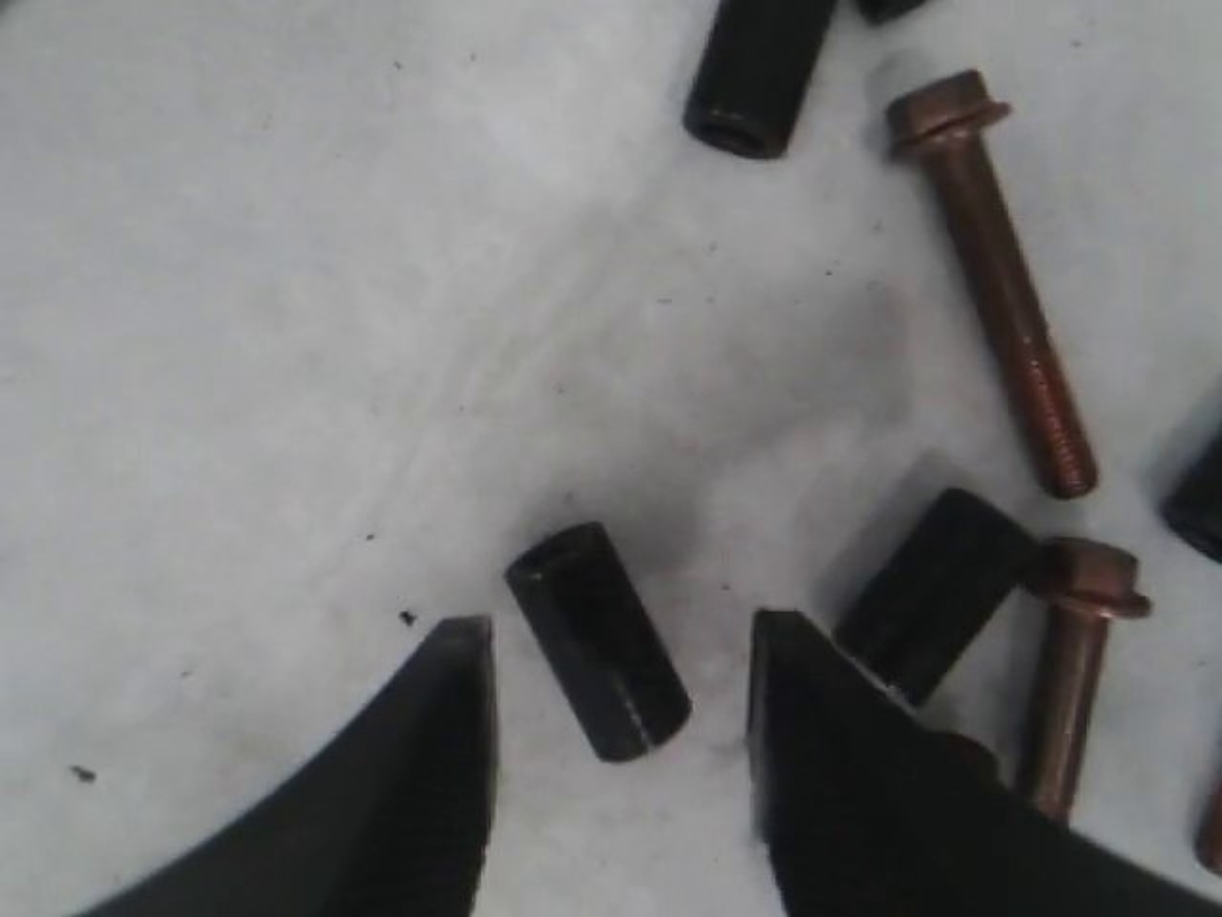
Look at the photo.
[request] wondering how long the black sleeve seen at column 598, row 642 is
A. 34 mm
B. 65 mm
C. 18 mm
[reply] A.
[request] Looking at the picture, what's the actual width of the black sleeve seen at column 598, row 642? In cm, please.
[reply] 1.6 cm
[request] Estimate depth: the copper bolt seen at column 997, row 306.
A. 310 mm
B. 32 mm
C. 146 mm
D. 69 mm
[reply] C.
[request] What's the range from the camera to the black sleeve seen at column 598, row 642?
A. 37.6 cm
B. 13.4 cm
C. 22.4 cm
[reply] B.
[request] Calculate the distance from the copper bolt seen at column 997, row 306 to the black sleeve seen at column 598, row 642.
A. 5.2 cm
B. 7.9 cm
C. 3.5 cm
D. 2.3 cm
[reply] B.
